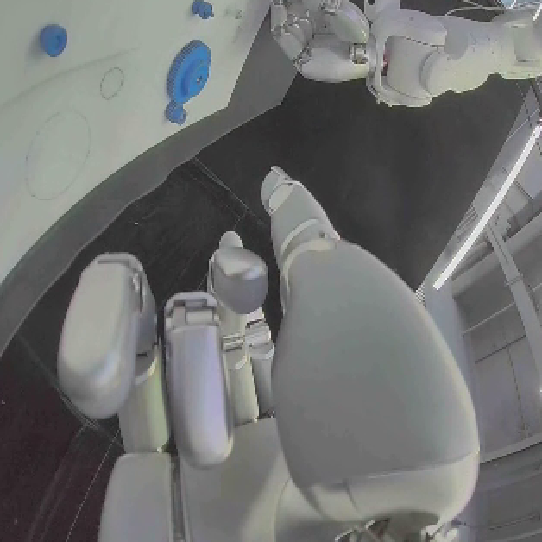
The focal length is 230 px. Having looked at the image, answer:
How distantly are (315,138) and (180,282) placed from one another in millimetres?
756

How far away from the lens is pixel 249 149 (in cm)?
92.7

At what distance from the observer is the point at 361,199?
3.476 ft

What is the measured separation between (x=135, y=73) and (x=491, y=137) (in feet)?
5.056

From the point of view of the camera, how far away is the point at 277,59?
1.397 ft

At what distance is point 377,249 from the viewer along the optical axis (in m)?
1.121

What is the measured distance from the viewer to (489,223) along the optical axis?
6.116 feet

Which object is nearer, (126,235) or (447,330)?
(126,235)

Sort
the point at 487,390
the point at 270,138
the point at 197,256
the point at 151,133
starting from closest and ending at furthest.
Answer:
the point at 151,133, the point at 197,256, the point at 270,138, the point at 487,390

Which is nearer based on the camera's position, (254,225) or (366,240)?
(254,225)

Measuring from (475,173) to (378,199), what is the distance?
61.0 centimetres

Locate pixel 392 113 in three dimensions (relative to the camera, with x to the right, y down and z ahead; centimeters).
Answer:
(55.3, -60.2, 89.7)

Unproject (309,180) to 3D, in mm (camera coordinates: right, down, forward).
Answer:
(178, -342, 1049)

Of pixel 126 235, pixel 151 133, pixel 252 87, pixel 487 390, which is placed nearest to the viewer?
pixel 151 133

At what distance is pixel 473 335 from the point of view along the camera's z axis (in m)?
1.959

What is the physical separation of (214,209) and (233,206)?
0.247 ft

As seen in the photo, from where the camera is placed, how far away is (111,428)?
511 mm

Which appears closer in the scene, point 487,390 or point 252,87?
point 252,87

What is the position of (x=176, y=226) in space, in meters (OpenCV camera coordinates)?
(-0.313, -0.116, 0.739)

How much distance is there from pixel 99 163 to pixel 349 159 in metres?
1.037

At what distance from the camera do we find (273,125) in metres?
0.977

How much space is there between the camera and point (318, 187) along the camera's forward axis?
106.1cm

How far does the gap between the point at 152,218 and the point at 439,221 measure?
1.324 meters
